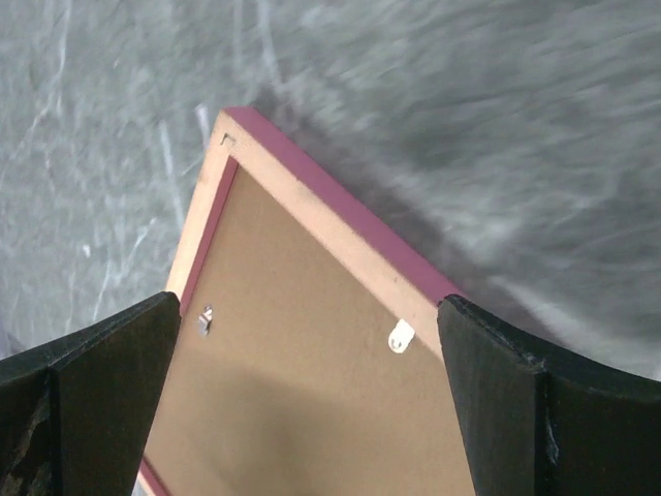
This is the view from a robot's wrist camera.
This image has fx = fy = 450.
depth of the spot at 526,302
15.6 cm
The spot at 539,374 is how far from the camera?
8.0 cm
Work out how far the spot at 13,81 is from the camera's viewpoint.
38.0 cm
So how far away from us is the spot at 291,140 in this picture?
20.3 cm
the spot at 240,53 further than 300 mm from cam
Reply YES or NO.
NO
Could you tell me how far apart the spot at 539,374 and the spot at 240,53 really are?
19.0 cm
